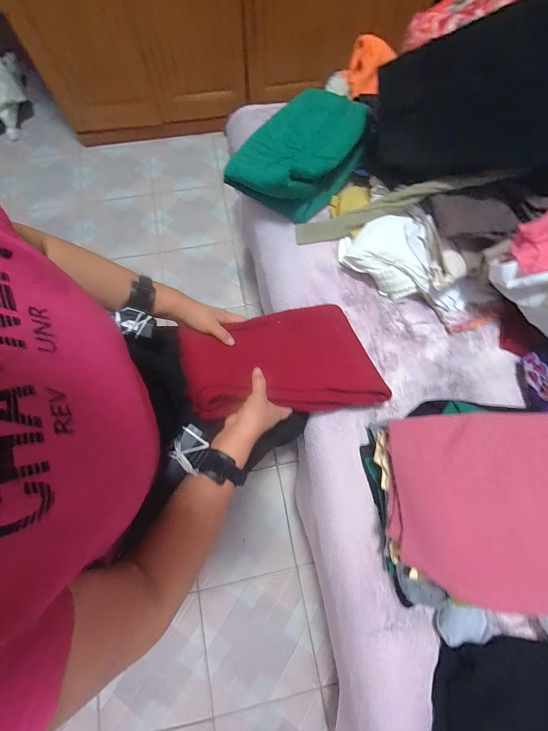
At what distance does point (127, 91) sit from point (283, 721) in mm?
2180

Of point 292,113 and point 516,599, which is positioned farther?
point 292,113

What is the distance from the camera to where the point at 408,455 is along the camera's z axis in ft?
1.493

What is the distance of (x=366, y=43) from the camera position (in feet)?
2.216

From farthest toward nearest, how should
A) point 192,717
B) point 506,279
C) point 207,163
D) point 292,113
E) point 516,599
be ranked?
1. point 207,163
2. point 192,717
3. point 292,113
4. point 506,279
5. point 516,599

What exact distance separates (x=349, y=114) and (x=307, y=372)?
1.892 feet

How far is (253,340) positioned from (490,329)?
501 mm

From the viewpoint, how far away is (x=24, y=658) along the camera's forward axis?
0.176 m

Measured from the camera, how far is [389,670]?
0.474 meters

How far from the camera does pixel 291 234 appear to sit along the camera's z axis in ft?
2.199

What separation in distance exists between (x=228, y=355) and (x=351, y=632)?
528mm

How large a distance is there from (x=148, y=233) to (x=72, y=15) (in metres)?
0.737

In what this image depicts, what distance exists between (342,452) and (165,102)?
1.543 m

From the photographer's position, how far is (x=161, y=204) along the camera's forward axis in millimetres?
1247

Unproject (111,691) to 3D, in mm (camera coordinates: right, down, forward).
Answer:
(-437, 877, 807)

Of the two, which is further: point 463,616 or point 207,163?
point 207,163

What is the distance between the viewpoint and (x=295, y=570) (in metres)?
0.880

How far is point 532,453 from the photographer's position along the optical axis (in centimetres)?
40.2

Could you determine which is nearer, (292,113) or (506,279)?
(506,279)

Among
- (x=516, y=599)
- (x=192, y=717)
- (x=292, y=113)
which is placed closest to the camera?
(x=516, y=599)

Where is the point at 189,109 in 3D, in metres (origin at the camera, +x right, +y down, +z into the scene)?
(-0.348, -1.051, 1.229)

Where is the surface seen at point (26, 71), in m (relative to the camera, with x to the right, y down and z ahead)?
(-1.263, -1.501, 1.530)

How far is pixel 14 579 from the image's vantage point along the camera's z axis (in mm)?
168
